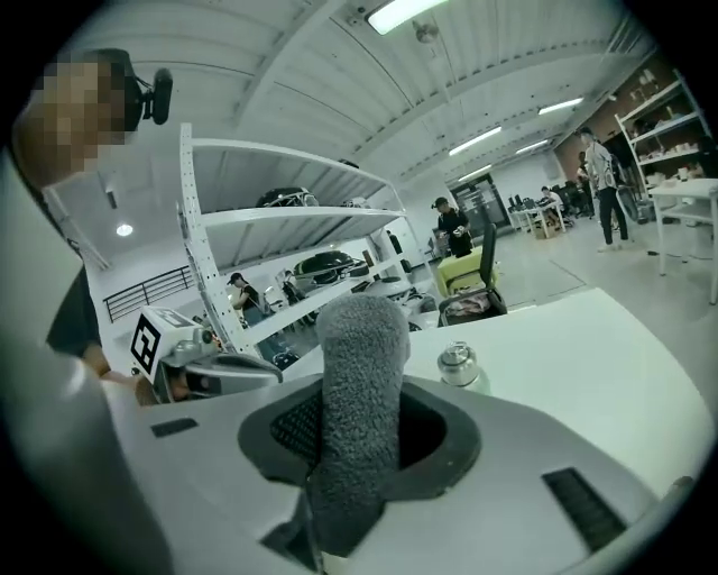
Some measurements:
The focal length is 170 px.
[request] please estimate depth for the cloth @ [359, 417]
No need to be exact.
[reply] 6 centimetres
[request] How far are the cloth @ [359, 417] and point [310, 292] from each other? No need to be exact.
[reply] 103 centimetres
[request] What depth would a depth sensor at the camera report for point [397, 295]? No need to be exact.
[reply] 144 centimetres
